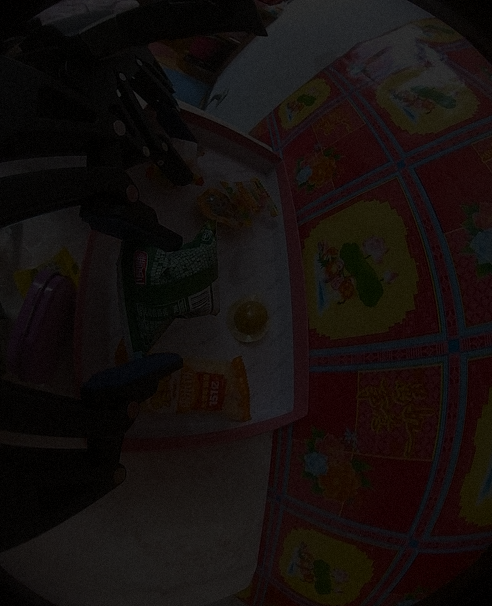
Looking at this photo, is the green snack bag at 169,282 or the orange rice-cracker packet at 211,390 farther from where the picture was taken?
the orange rice-cracker packet
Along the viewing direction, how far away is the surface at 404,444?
about 4.1 inches
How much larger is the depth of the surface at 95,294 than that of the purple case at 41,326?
about 2.2 inches
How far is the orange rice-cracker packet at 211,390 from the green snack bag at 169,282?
about 3.1 inches
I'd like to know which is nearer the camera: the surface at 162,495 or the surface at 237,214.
the surface at 162,495
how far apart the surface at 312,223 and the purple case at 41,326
about 9.2 inches
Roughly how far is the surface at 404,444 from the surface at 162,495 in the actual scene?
about 7.0 inches
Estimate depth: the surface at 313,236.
about 8.3 inches
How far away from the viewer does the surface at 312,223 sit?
about 8.5 inches
